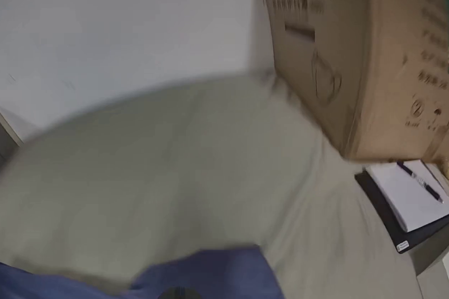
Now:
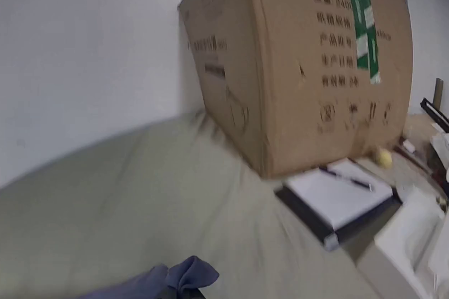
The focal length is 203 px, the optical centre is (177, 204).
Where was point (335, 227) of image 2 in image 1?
[407, 229]
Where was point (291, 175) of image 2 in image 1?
[371, 162]
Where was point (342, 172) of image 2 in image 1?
[417, 173]
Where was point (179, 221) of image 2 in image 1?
[257, 186]
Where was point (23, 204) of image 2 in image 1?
[69, 147]
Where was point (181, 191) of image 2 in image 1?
[258, 153]
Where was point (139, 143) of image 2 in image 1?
[204, 94]
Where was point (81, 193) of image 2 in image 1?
[138, 139]
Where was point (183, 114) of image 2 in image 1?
[250, 72]
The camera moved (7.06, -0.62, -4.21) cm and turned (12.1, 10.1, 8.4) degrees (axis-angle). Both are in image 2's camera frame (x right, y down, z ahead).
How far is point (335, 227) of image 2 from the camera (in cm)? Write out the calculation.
Match in image 1: (407, 229)
Lens distortion: too large to triangulate
Estimated depth: about 26.6 cm
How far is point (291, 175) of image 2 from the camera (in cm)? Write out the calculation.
Match in image 1: (371, 162)
Lens distortion: too large to triangulate
Estimated depth: about 39.8 cm
